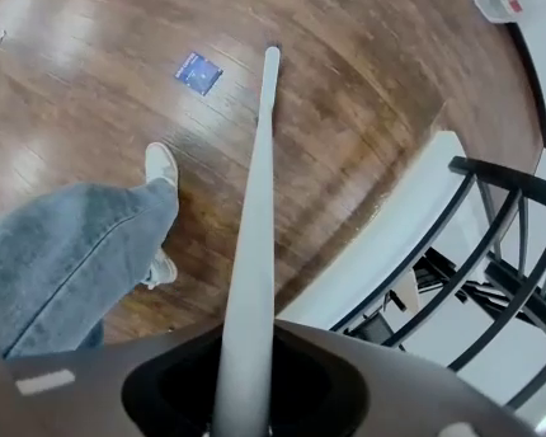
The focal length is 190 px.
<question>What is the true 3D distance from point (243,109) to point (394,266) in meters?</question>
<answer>My estimate is 0.773 meters.</answer>
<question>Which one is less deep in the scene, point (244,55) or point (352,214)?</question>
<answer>Point (244,55) is in front.</answer>
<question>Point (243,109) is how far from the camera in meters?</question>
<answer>Estimated at 0.553 meters.</answer>
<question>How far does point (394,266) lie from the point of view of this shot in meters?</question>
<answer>That's 0.672 meters.</answer>
